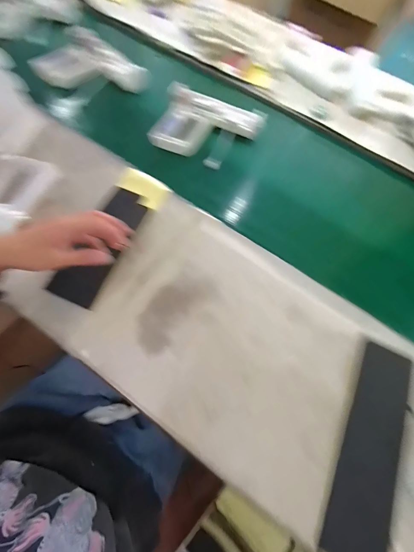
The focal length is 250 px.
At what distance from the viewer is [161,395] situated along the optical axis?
0.400 meters

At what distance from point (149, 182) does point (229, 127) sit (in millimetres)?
260

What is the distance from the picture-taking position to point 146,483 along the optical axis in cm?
42.5

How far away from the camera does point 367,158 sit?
604 mm

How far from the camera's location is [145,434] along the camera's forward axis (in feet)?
1.405

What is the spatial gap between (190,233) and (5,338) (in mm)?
515

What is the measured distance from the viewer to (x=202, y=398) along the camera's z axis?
410 millimetres

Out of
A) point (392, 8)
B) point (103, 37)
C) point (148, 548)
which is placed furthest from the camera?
point (392, 8)

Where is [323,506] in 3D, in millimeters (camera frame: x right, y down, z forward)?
(155, 306, 327)

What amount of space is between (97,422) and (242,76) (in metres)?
0.889

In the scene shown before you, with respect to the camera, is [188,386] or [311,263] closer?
[188,386]

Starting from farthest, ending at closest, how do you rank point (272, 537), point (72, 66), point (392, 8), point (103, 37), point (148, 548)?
point (392, 8)
point (272, 537)
point (103, 37)
point (72, 66)
point (148, 548)

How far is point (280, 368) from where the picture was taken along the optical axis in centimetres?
41.4

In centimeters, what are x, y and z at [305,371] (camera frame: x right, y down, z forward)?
(16.1, 15.5, 40.2)

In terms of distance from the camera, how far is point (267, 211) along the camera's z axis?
65.6 cm

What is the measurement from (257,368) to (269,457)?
0.402 feet

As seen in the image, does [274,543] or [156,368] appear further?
[274,543]

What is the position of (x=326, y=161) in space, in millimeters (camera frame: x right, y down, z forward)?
(293, -282, 604)

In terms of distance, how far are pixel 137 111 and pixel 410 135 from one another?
0.720 metres

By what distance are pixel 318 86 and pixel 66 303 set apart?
88.4 cm

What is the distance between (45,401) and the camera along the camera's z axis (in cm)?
42.2

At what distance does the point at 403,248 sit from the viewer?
632 mm

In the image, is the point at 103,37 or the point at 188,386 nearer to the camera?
the point at 188,386
